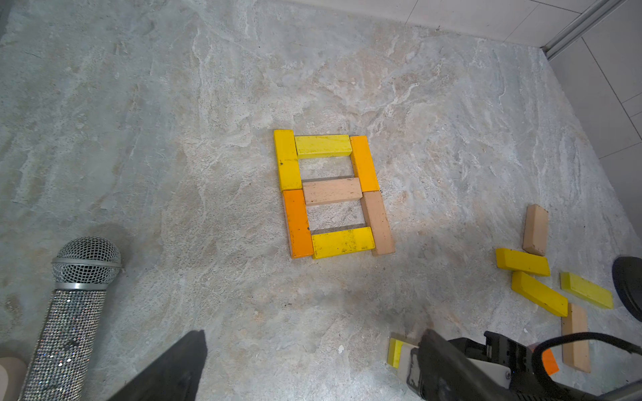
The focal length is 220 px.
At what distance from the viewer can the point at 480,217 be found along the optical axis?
38.5 cm

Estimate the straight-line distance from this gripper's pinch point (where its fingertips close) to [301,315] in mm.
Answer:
195

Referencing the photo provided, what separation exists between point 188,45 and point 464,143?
0.51m

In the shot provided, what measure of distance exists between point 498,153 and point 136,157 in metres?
0.61

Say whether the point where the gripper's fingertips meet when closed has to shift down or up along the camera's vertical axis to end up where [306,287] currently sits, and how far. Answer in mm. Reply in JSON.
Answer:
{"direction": "down", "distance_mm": 43}

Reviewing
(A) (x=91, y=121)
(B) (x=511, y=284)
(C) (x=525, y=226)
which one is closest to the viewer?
(A) (x=91, y=121)

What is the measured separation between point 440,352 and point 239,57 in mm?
439

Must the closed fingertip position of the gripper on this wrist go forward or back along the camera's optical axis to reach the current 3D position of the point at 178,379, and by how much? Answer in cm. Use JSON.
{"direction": "back", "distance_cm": 2.2}

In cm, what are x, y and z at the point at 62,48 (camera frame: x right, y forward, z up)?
(-34.3, 30.8, 20.9)

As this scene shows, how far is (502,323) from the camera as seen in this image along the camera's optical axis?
0.34 m

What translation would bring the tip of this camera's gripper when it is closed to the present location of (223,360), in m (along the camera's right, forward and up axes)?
(-0.097, 0.150, -0.104)

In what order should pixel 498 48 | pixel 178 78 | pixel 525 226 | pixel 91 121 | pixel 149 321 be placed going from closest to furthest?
pixel 149 321
pixel 91 121
pixel 178 78
pixel 525 226
pixel 498 48

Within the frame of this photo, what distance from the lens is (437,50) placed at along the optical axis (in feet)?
1.62

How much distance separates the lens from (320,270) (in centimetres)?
29.9

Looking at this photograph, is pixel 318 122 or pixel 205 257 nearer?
pixel 205 257

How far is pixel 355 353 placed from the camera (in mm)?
278

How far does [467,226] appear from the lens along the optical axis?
0.37 meters

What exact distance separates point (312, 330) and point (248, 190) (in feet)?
0.62

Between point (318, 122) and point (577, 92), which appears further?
point (577, 92)

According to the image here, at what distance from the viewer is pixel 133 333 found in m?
0.23

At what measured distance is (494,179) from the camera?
418mm

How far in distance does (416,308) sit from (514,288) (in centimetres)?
18.1

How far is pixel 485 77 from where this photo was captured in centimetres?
50.3

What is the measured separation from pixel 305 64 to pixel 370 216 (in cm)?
27.8

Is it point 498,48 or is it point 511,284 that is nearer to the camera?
point 511,284

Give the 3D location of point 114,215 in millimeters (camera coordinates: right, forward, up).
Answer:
(-231, 262, -5)

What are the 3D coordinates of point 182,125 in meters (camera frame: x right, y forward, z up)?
(-0.180, 0.313, 0.111)
